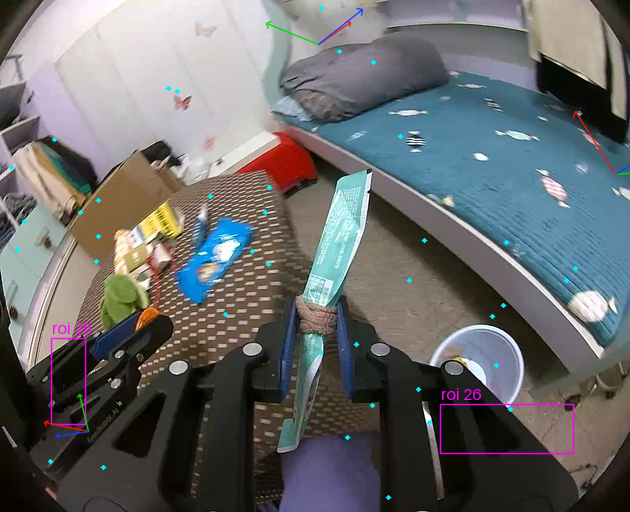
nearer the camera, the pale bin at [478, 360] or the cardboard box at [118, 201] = pale bin
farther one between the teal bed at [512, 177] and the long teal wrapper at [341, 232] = teal bed
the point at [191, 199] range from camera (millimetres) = 404
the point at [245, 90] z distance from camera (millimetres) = 1330
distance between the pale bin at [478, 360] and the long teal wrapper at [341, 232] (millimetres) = 772
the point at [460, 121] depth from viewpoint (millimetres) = 760
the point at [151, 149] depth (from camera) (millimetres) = 1118
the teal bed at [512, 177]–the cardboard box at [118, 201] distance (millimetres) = 1387
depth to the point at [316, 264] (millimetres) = 120
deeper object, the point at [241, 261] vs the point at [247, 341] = point at [241, 261]
